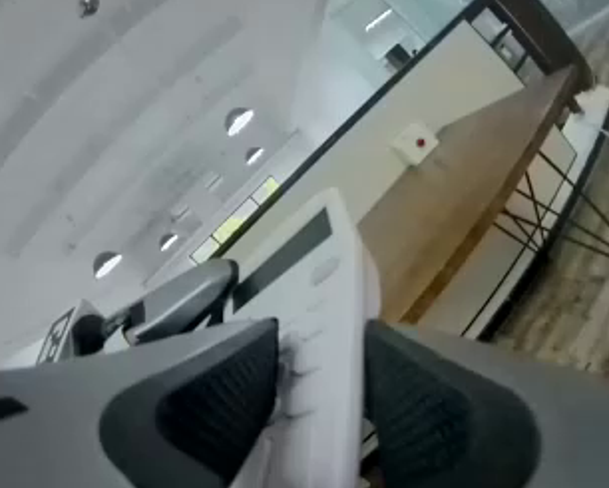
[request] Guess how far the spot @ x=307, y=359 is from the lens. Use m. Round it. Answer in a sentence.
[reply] The z-distance from the camera to the spot @ x=307, y=359 is 0.1 m.
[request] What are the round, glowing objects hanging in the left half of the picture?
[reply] They are ceiling lamps.
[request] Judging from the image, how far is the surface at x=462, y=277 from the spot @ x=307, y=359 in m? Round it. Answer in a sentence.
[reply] As the crow flies, the surface at x=462, y=277 to the spot @ x=307, y=359 is 1.1 m.
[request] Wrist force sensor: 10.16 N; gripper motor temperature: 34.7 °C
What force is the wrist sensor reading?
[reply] 10.16 N
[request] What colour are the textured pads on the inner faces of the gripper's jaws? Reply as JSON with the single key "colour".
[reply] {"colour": "black"}
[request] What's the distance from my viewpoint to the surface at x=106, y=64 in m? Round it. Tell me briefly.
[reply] The camera depth at the surface at x=106, y=64 is 2.8 m.
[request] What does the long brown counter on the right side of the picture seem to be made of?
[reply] It seems to be made of wood.
